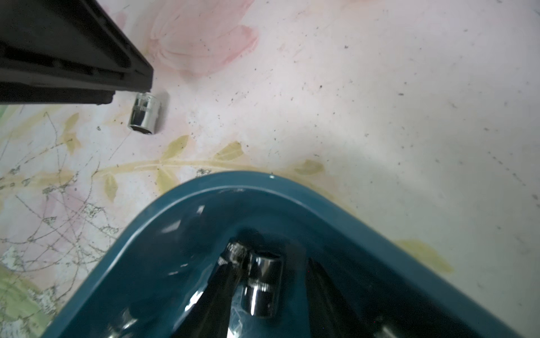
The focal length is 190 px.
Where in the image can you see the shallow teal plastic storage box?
(204, 187)

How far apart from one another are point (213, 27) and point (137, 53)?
8.6cm

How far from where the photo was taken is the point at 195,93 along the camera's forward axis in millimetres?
157

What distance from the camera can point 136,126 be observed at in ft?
0.465

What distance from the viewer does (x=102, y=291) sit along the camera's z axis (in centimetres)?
6.4

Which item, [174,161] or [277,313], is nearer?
[277,313]

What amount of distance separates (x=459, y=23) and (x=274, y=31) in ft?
0.430

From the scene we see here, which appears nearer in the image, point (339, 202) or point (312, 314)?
point (312, 314)

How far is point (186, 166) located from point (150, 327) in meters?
0.092

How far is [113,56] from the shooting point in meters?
0.102

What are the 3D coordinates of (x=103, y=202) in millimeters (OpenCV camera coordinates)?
(-127, 27, 147)

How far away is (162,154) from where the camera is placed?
0.486 feet

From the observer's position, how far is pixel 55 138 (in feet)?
0.567

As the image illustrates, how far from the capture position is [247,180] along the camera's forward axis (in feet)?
0.200

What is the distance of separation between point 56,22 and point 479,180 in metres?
0.225

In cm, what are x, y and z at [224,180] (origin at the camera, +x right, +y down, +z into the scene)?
(-1.4, 0.5, 6.2)

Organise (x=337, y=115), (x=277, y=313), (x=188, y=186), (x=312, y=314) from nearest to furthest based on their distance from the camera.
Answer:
(x=188, y=186), (x=312, y=314), (x=277, y=313), (x=337, y=115)

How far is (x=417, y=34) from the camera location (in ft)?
0.442
